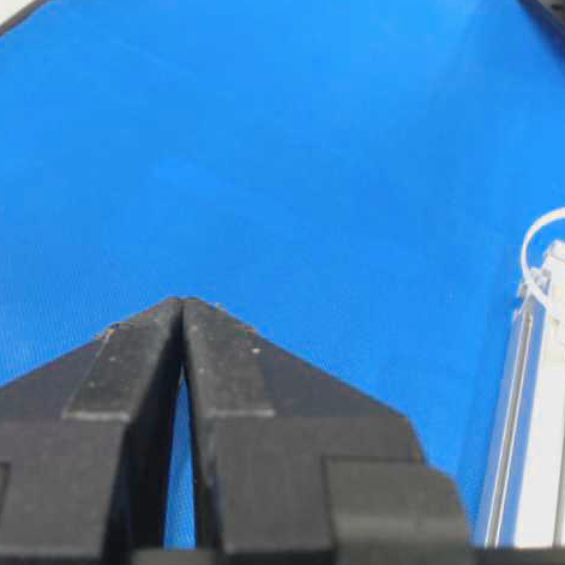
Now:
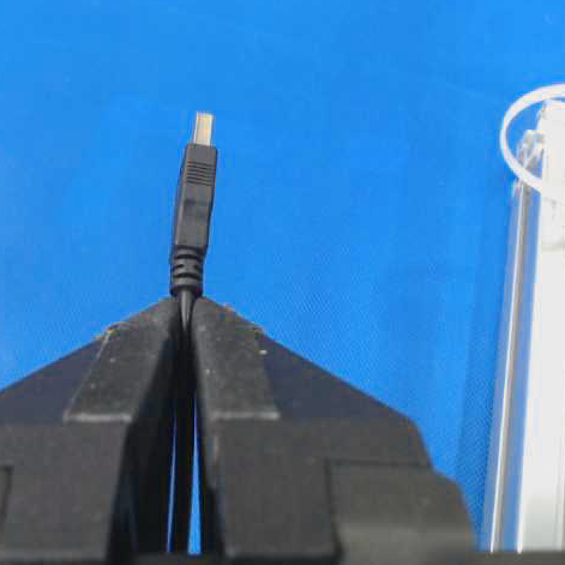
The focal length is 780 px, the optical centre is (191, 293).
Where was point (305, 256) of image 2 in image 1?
[320, 327]
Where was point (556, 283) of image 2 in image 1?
[554, 390]
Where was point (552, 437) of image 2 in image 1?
[541, 525]
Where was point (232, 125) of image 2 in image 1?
[267, 205]
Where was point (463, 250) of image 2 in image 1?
[465, 356]
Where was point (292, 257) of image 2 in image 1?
[307, 326]
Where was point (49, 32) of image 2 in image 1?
[115, 93]
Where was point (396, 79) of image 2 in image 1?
[418, 204]
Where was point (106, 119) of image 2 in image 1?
[154, 173]
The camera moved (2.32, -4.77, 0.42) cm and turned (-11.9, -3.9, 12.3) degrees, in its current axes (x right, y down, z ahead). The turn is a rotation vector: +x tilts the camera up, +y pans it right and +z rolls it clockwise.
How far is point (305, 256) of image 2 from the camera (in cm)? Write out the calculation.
Match in image 1: (320, 327)
Lens distortion: small
With the camera's turn undone = (320, 327) rotated by (11.9, 3.9, -12.3) degrees = (364, 129)
Shift in y = 129 - 256 = -127 px
Pixels from centre = 129 - 293 = -164 px
Depth = (focal length * move down - pixels from centre * move ahead) / shift = (780 * (-4.77) - (-164) * 0.42) / (-127) = (-3720.6 - (-68.88)) / (-127) = -3651.72 / (-127) = 28.8 cm
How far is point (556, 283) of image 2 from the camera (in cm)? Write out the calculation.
Match in image 1: (554, 390)
Lens distortion: small
With the camera's turn undone = (554, 390) rotated by (11.9, 3.9, -12.3) degrees = (618, 140)
Shift in y = 140 - 283 = -143 px
Pixels from centre = 140 - 293 = -153 px
Depth = (focal length * move down - pixels from centre * move ahead) / shift = (780 * (-4.77) - (-153) * 0.42) / (-143) = (-3720.6 - (-64.26)) / (-143) = -3656.34 / (-143) = 25.6 cm
